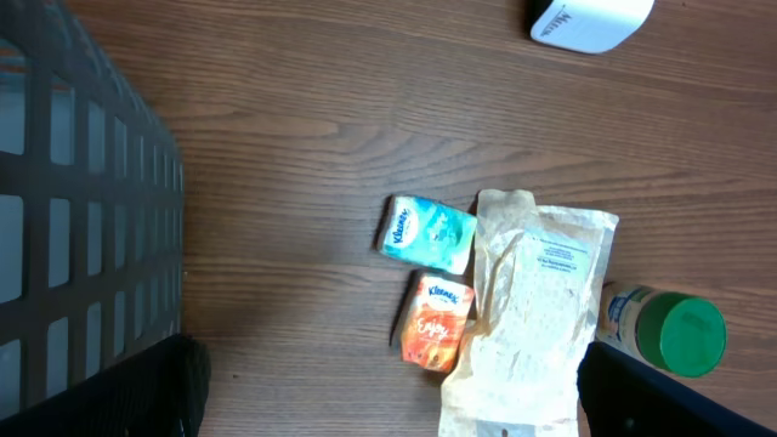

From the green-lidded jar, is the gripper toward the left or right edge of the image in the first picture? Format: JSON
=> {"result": "left"}
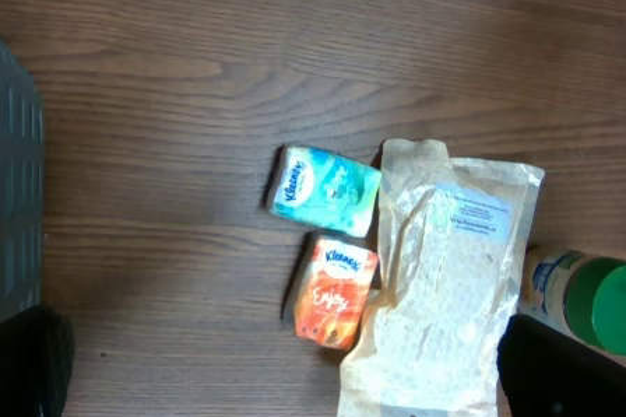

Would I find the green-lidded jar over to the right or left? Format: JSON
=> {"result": "right"}
